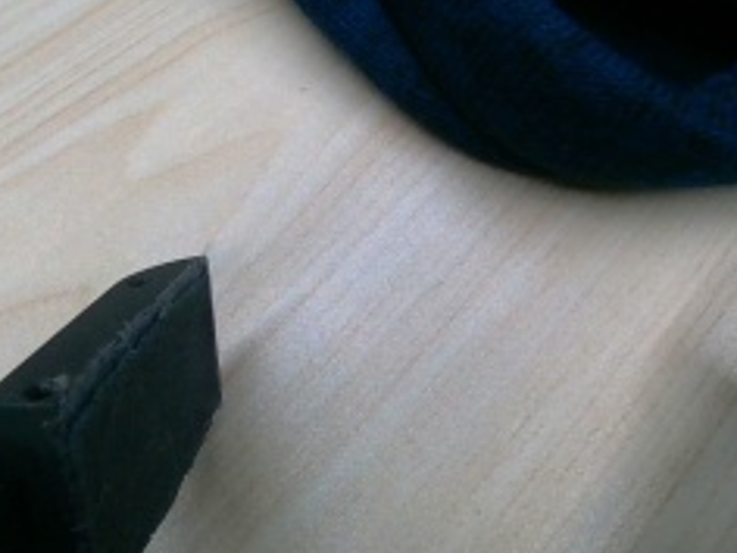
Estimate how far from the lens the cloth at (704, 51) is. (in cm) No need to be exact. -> Roughly 11 centimetres from the viewpoint.
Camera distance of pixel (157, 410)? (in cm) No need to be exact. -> Depth: 8 centimetres.
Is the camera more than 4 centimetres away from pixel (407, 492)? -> yes
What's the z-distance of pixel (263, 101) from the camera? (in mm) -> Approximately 132 millimetres.
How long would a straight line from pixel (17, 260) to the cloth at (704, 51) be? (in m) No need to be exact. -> Somewhere around 0.12 metres.
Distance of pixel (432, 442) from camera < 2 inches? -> no
